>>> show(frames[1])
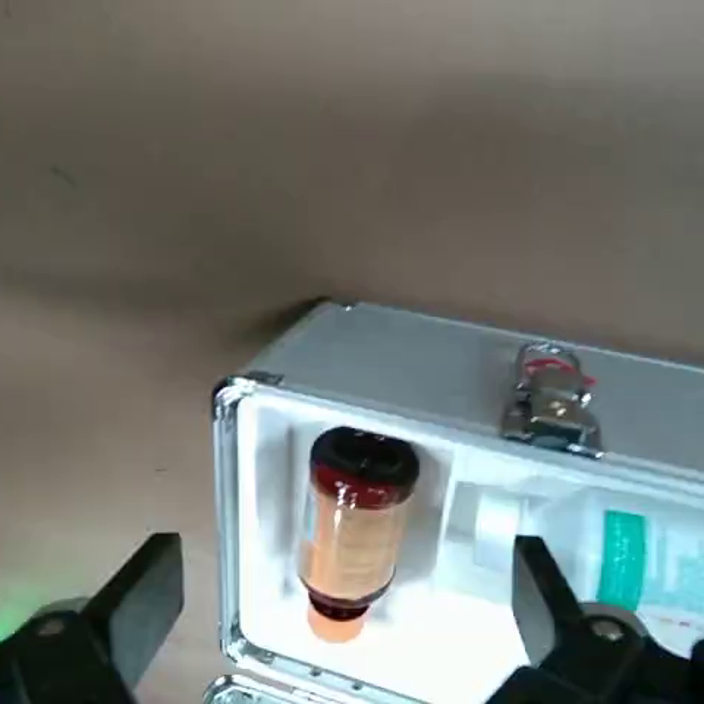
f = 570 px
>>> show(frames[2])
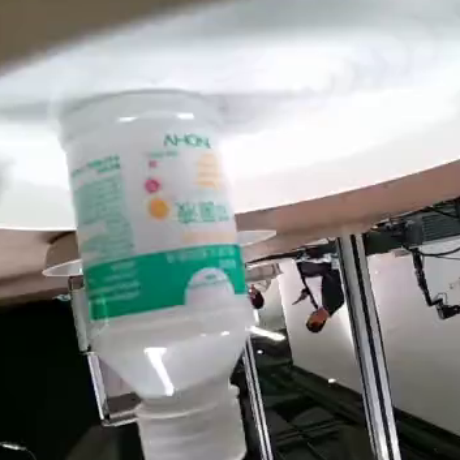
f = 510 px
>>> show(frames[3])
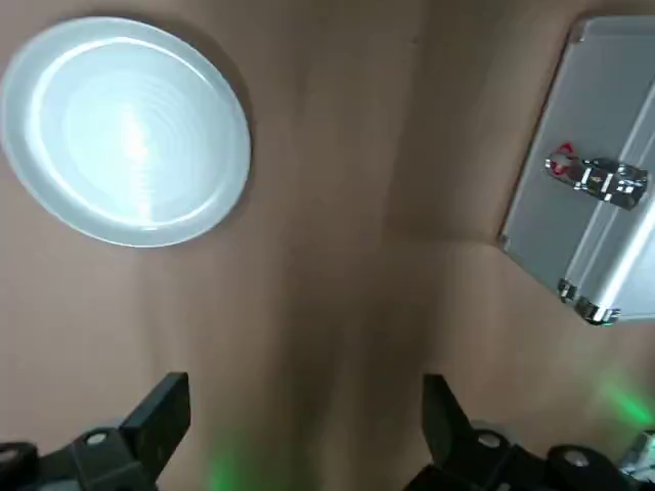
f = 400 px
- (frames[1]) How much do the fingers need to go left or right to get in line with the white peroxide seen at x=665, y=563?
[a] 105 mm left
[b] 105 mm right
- [b]
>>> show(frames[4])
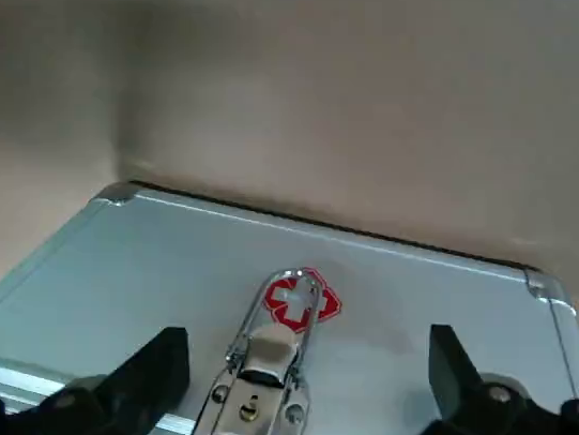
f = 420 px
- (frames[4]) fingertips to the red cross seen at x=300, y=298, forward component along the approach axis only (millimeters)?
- 16 mm
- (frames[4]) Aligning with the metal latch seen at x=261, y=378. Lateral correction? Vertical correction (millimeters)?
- 15 mm left, 7 mm down
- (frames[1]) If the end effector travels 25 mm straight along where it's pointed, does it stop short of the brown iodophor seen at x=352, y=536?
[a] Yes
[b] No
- [a]
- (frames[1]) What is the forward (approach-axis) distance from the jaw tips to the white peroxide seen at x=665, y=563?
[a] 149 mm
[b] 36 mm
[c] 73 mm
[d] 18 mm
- [b]
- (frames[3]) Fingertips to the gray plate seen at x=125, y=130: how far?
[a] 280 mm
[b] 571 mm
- [a]
